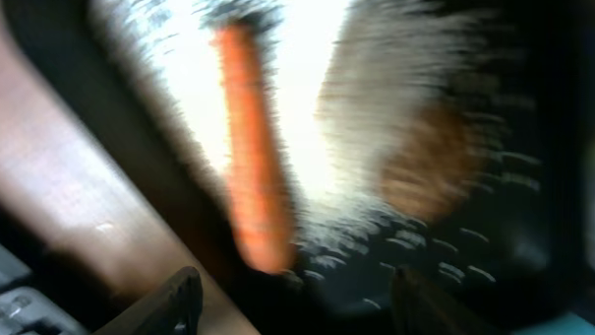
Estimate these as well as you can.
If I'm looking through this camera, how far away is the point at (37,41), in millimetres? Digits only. 141
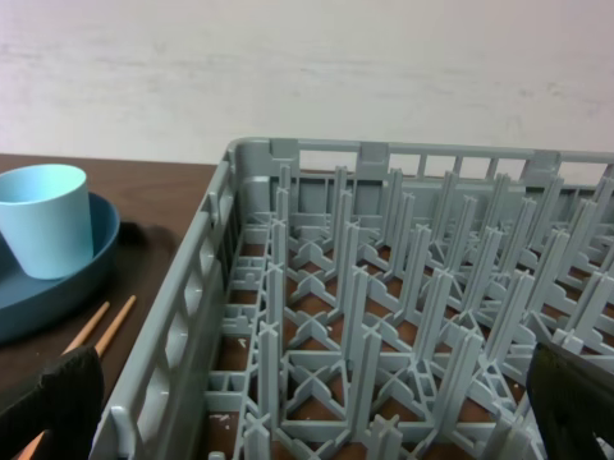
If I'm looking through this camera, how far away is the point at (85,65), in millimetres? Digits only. 550
